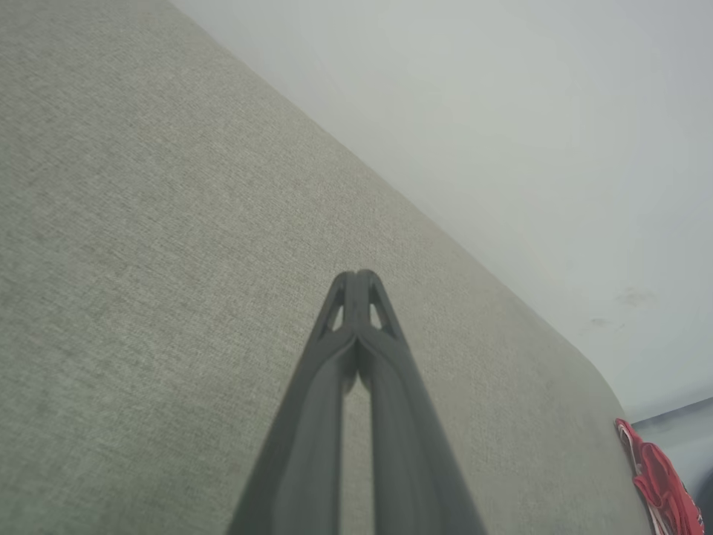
how far is the surface at [100, 74] from the surface at [682, 98] in real life
Report lengths in millimetres.
Approx. 741 mm.
How far from the camera would you say the surface at [537, 276] is? Report lengths in millimetres.
Approx. 767 mm.
Camera-to-surface at [100, 74] range? Report lengths in millimetres.
Approx. 230 mm.
